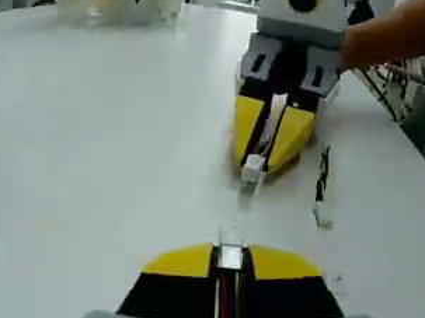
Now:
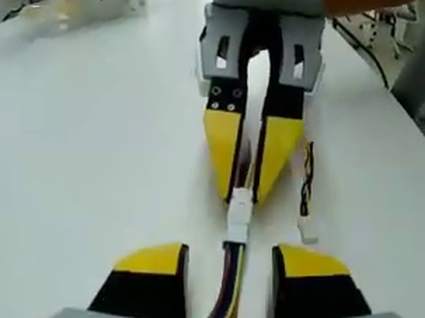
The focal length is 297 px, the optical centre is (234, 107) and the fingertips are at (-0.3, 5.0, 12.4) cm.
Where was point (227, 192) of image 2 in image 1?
[243, 157]
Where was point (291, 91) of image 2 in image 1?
[308, 95]
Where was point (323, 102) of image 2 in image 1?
[337, 119]
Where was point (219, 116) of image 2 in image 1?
[247, 101]
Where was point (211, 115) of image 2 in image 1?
[241, 99]
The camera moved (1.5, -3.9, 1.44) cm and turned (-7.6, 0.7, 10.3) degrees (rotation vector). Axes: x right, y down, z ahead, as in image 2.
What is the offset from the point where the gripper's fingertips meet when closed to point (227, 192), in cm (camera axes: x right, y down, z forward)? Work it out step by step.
Same point in image 1: (243, 157)
Lens distortion: small
With the camera's turn undone = (243, 157) rotated by (7.6, -0.7, -10.3) degrees = (244, 115)
Shift in y = 115 - 192 = -77 px
Pixels from centre = 115 - 107 = 8 px
Depth = (focal length · move down - pixels from centre · move ahead) / shift = (297 · (-3.9) - 8 · 1.44) / (-77) = (-1158.3 - 11.52) / (-77) = -1169.82 / (-77) = 15.2 cm
Right of the camera ≈ -0.3 cm
Down from the camera ≈ 4.5 cm
From the fingertips = (right, down, depth) - fingertips = (-0.3, 4.5, 15.2) - (-0.3, 5.0, 12.4) = (0.0, -0.5, 2.8) cm
Is that point where the fingertips would close? no
